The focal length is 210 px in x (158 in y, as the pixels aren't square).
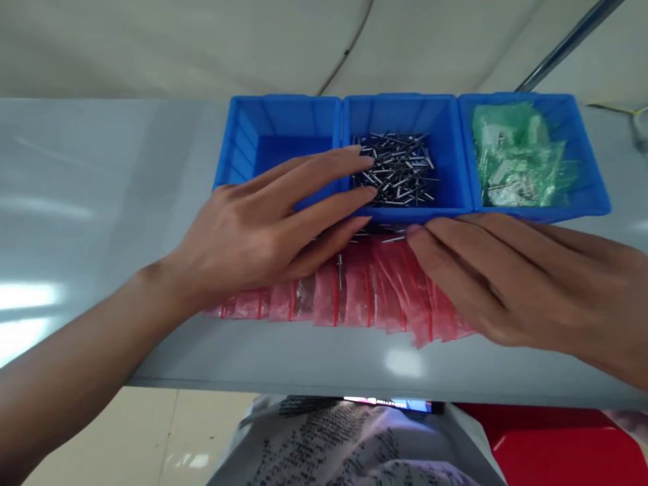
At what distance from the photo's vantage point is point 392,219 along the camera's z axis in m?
0.152

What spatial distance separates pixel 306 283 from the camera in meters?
0.183

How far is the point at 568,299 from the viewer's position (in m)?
0.075

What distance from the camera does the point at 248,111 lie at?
20.1 centimetres

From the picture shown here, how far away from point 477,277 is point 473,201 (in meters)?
0.087

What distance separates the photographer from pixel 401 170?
7.88 inches

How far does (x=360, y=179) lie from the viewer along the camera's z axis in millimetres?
209

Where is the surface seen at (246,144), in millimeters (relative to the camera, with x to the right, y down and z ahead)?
(-74, -126, 208)

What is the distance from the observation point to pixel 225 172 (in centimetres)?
17.3

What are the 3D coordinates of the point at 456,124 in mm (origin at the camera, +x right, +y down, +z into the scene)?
(110, -130, 168)

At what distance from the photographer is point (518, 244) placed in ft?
0.306

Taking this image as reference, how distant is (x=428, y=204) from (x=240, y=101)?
208 mm

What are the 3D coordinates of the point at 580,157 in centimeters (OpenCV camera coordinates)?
(20.4, -9.0, 15.6)

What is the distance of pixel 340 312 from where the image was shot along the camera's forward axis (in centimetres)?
16.9
